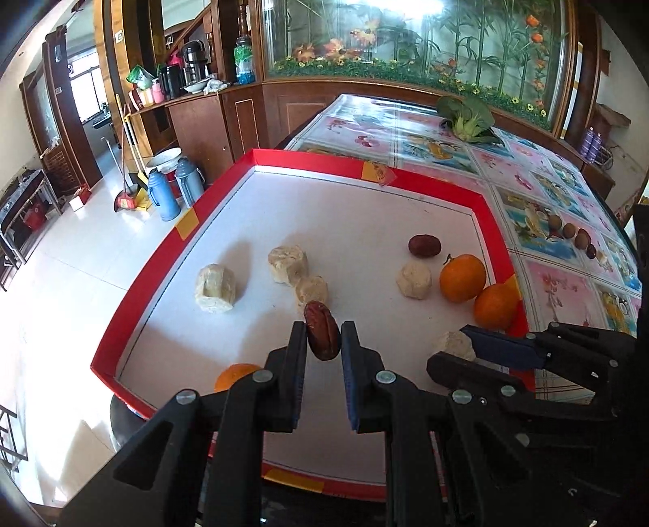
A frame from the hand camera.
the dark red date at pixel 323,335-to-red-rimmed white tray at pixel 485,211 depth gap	9 cm.
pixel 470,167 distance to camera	31 cm.
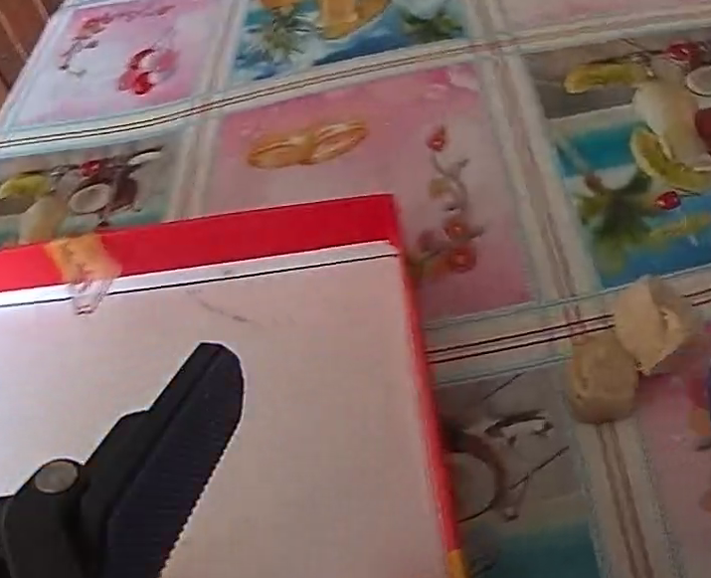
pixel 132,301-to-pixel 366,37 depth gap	6 cm.
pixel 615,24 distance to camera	24 cm.
